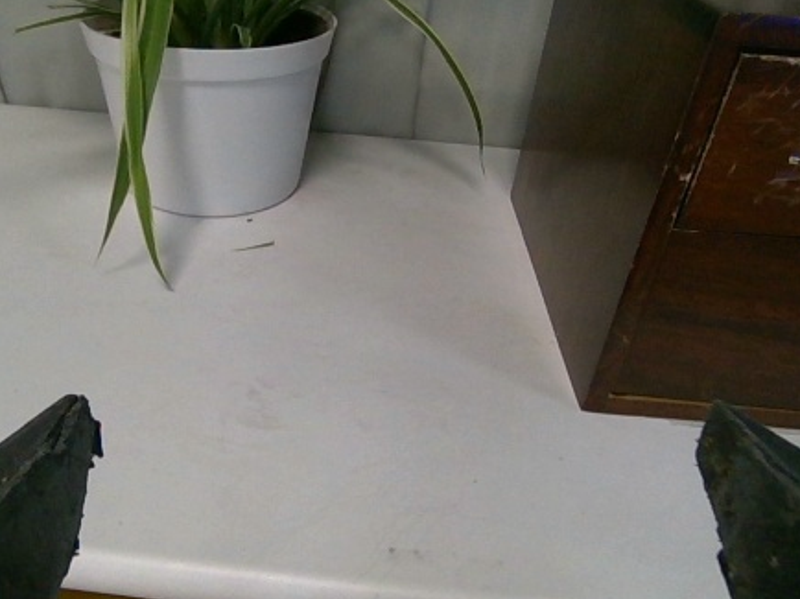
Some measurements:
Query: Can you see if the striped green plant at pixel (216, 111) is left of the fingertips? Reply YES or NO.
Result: YES
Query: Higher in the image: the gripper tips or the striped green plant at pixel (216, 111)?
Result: the striped green plant at pixel (216, 111)
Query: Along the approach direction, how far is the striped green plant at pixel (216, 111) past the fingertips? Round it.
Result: 41 centimeters
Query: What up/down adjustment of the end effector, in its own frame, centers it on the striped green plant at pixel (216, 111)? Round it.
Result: 8 centimeters down
